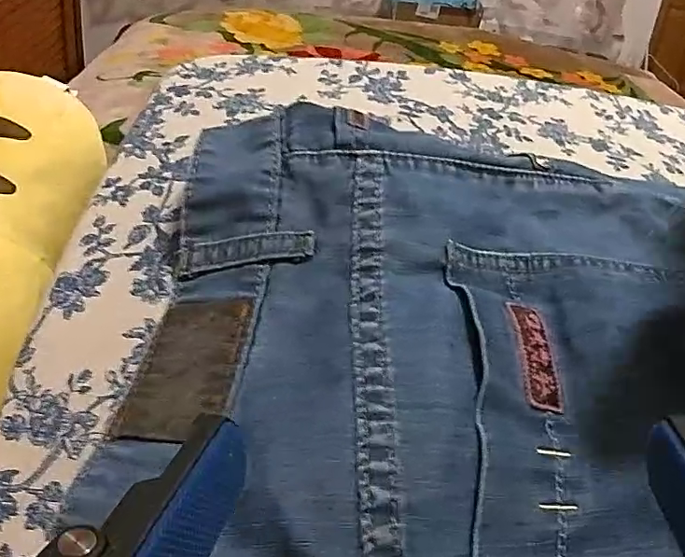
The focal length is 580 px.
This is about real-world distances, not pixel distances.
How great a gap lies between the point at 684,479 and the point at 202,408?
139 millimetres

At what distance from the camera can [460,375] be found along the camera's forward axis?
17.9cm

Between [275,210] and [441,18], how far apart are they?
1794 millimetres

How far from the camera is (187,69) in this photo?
0.42 m

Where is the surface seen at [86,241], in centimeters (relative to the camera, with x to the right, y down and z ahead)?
(-12.2, -1.7, 25.4)

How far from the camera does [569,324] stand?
0.20 m

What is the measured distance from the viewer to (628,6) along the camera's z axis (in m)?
1.94

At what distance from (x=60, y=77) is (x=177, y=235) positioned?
1.06m

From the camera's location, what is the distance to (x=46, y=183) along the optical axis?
19.33 inches

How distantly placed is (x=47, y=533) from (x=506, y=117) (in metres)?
0.38

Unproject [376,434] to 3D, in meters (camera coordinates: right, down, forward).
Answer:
(0.009, 0.044, 0.159)

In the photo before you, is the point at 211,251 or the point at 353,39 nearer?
the point at 211,251

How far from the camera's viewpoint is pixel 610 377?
18.6 centimetres

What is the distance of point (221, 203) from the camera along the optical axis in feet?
0.78

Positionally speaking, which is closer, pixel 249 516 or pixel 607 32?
pixel 249 516

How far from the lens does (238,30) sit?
4.086ft

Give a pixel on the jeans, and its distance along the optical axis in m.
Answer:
[423, 368], 0.180 m

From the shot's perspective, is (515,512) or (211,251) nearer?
(515,512)
